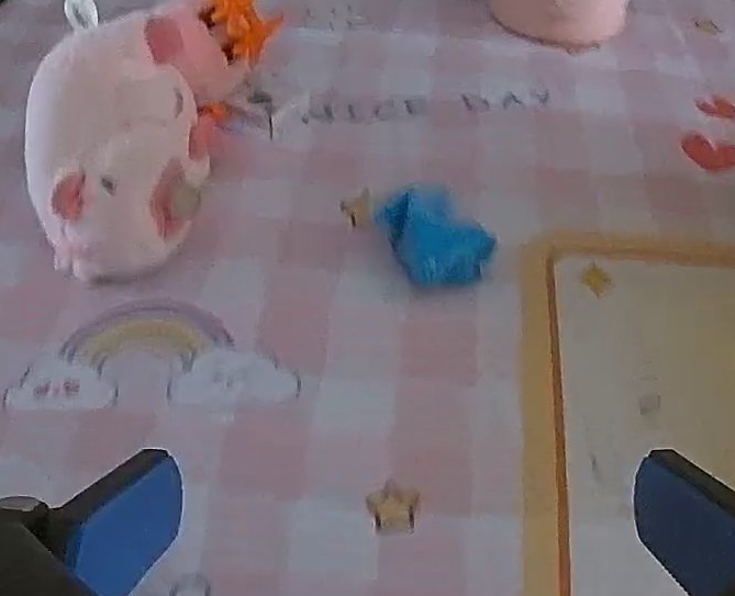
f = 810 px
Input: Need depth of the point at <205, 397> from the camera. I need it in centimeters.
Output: About 27.2 centimeters.
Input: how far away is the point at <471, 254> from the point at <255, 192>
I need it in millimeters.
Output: About 105 millimeters.
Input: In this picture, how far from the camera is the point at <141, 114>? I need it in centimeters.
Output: Somewhere near 29.6 centimeters.
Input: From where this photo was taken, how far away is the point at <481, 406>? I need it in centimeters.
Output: I'd estimate 27.0 centimeters.
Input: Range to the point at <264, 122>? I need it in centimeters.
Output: I'd estimate 37.2 centimeters.
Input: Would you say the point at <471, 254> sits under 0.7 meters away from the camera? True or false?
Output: True.
